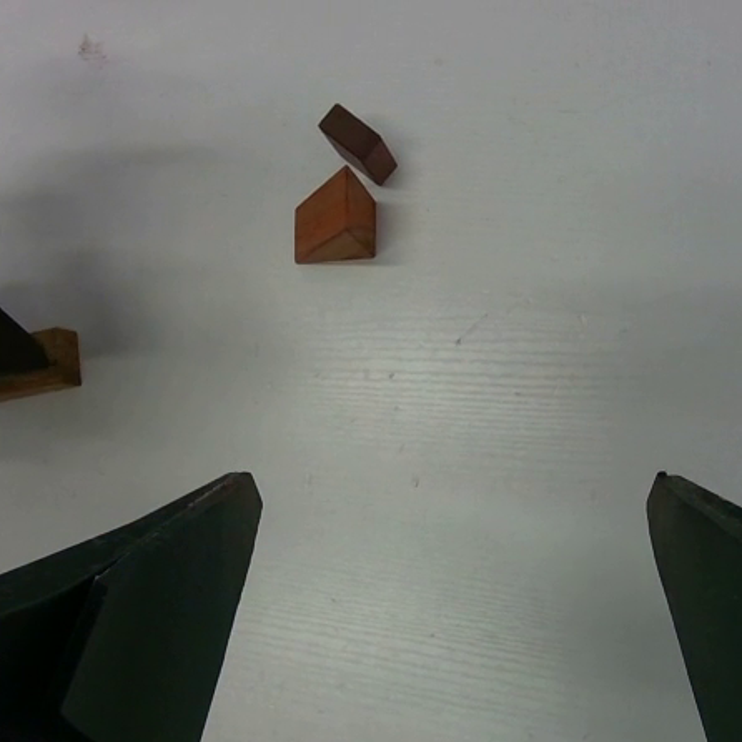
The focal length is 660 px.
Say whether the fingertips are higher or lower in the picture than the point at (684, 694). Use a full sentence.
The fingertips are higher in the picture.
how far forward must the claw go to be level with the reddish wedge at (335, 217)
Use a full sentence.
The forward distance from the fingertips along the tool axis to the reddish wedge at (335, 217) is 16.6 centimetres.
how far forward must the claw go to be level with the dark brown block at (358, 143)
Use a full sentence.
The forward distance from the fingertips along the tool axis to the dark brown block at (358, 143) is 19.5 centimetres.
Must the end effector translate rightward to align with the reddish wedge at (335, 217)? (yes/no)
No.
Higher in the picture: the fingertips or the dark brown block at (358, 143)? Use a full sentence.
The dark brown block at (358, 143) is higher in the picture.
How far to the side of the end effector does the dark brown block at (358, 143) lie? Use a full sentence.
In the left-right direction, the dark brown block at (358, 143) is displaced from the claw by 4.2 centimetres to the left.
